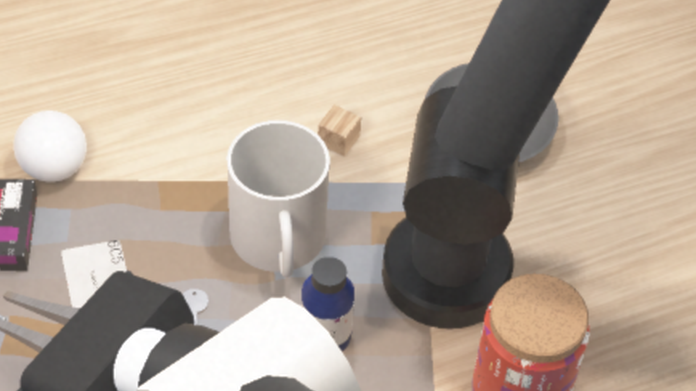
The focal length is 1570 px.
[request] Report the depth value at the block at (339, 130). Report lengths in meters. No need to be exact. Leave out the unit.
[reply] 1.5
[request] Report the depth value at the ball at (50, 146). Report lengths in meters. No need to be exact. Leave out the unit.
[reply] 1.5
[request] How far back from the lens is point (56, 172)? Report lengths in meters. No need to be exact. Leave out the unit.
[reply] 1.5
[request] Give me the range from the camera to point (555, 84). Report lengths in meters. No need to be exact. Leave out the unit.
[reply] 1.2
